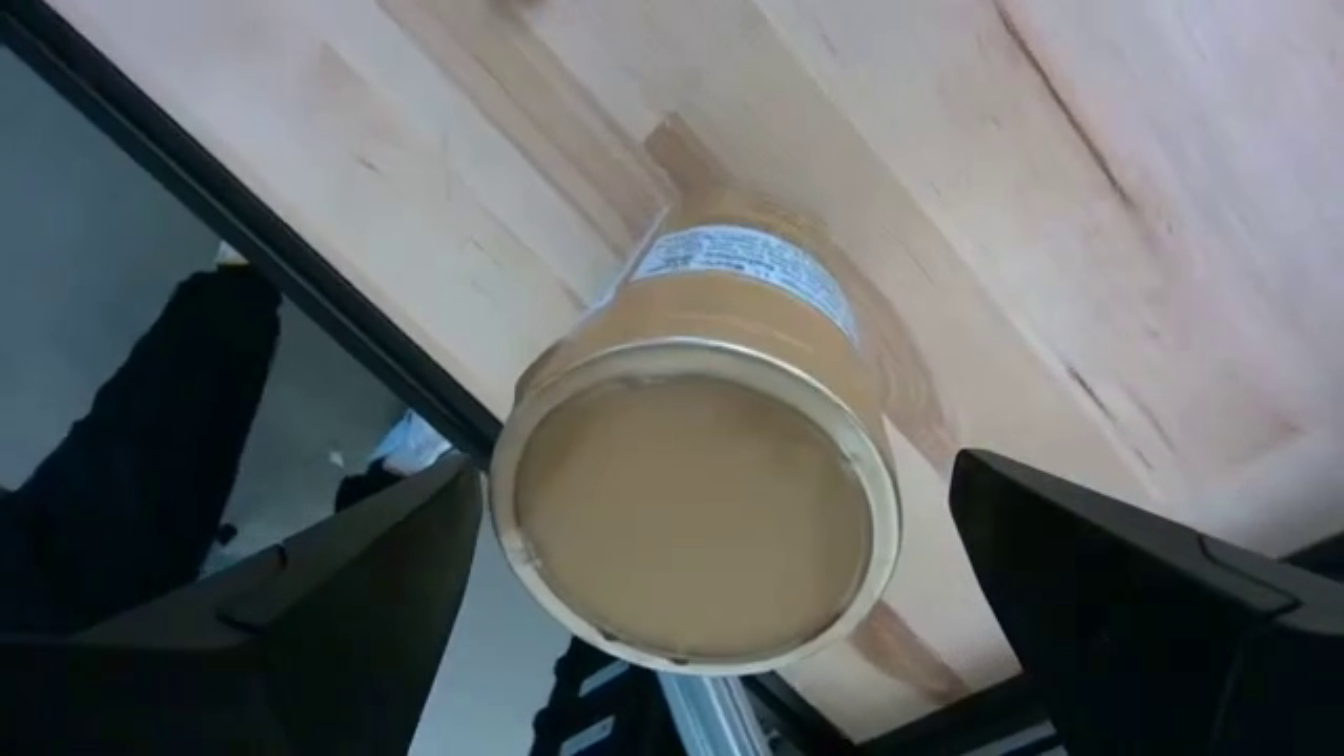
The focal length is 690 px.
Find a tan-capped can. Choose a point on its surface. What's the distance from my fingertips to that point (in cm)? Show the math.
Where the fingertips would meet: at (734, 489), depth ≈ 10.9 cm
Tan-capped can: at (698, 507), depth ≈ 9.6 cm
Forward = object depth − fingertip depth = 9.6 − 10.9 = -1.3 cm
Right of the fingertips ≈ -0.6 cm
Down from the fingertips ≈ 0.0 cm
Total distance = √(forward² + right² + down²) = √((-1.3)² + (-0.6)² + 0.0²) = 1.4 cm
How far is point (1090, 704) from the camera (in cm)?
7.9
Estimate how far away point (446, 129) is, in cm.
18.8
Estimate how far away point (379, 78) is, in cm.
18.5
